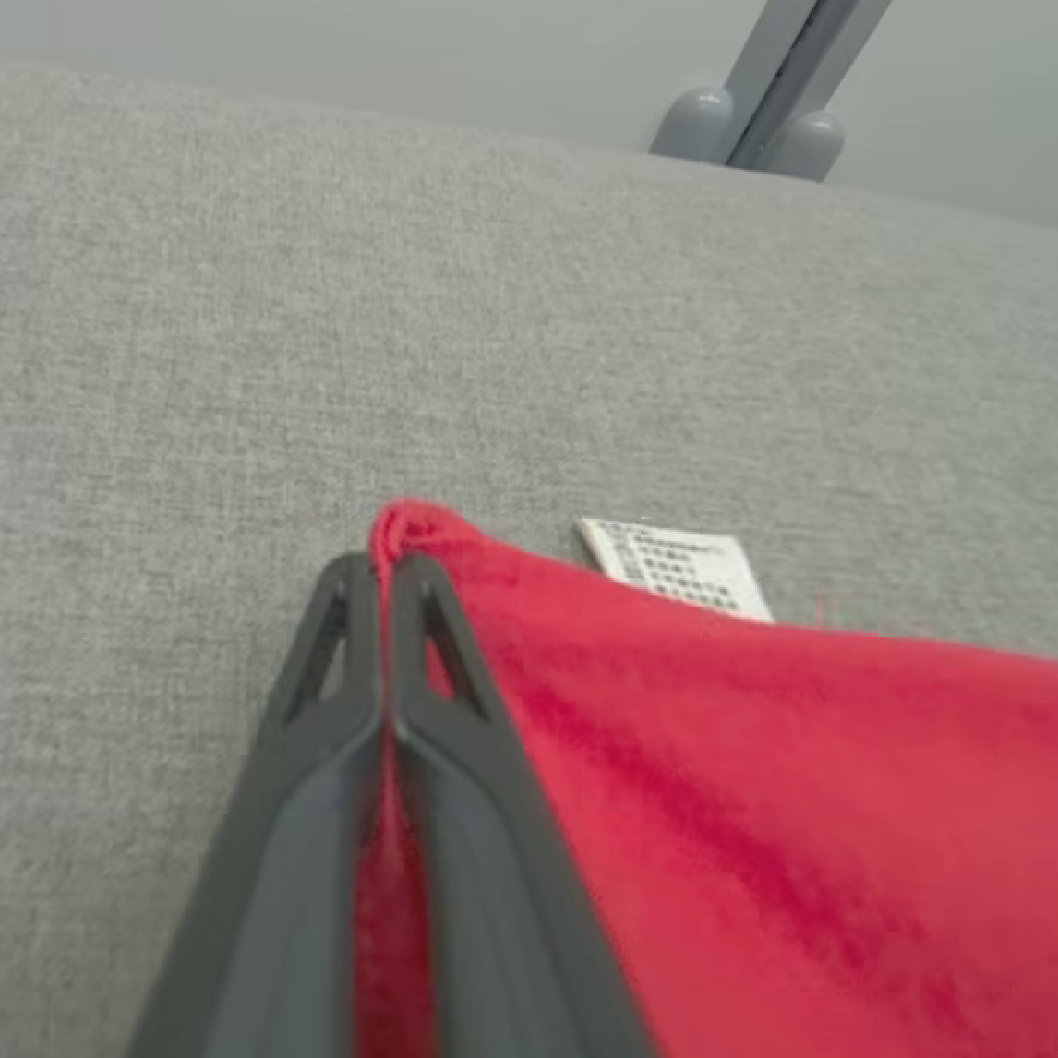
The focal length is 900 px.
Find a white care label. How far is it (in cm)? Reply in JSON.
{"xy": [678, 564], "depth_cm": 13.9}
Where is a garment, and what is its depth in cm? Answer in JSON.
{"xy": [1016, 896], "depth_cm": 10.3}
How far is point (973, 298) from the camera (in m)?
0.221
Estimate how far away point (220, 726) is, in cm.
11.0
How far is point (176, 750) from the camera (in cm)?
10.7
